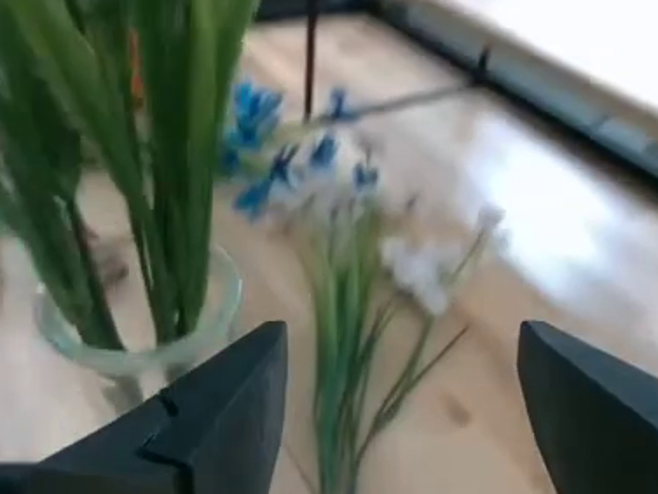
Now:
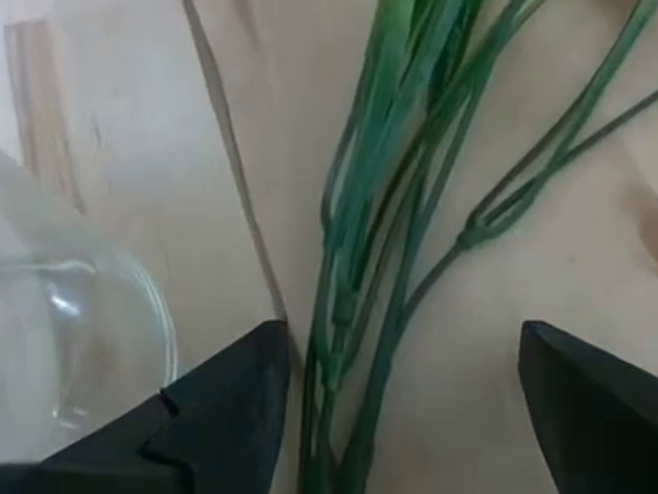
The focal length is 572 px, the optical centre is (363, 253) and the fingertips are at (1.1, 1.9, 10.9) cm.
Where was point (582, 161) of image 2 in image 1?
[418, 386]
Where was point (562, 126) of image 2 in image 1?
[407, 371]
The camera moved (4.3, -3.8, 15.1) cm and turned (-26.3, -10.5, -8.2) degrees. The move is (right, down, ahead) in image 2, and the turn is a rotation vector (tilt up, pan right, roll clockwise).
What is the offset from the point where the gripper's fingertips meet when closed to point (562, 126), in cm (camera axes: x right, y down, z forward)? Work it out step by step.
Match in image 1: (407, 371)
Lens distortion: too large to triangulate
Estimated depth ≈ 13.2 cm
Right of the camera = (x - centre x) * depth / focal length = (562 - 363) * 13.2 / 572 = 4.6 cm
Down from the camera = (y - centre y) * depth / focal length = (126 - 253) * 13.2 / 572 = -2.9 cm
From the fingertips = (right, down, depth) - fingertips = (4.6, -2.9, 13.2) - (1.1, 1.9, 10.9) = (3.5, -4.8, 2.3) cm
Between the fingers? no
